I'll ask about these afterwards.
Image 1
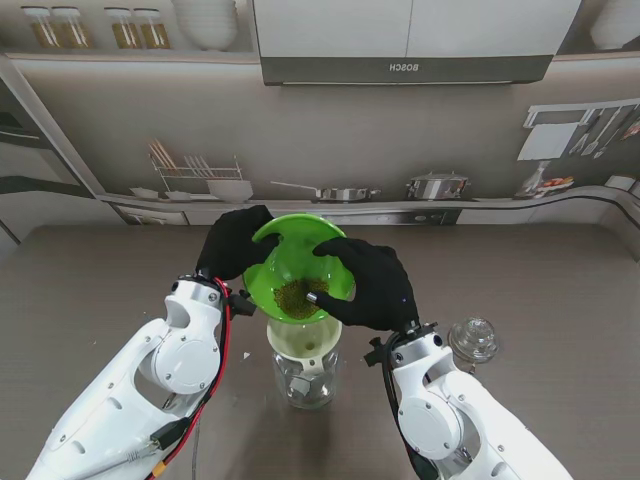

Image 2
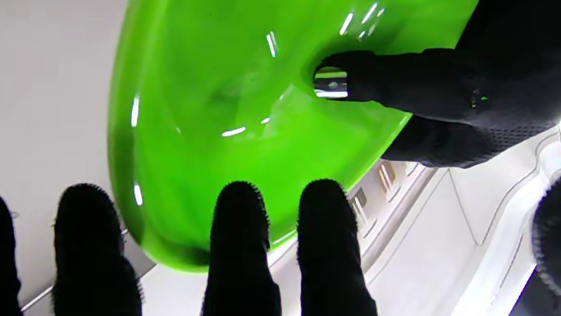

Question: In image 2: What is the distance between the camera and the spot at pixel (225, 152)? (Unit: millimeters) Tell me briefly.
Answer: Approximately 193 mm.

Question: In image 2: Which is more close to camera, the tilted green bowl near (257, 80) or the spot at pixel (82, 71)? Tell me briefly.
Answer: That would be the tilted green bowl near (257, 80).

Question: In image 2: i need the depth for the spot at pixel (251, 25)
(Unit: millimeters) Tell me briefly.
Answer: Estimated at 184 mm.

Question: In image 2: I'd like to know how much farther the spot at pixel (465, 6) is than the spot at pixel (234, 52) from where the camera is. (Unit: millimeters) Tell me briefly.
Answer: The gap is 35 mm.

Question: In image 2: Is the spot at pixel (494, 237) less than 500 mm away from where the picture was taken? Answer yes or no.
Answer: no

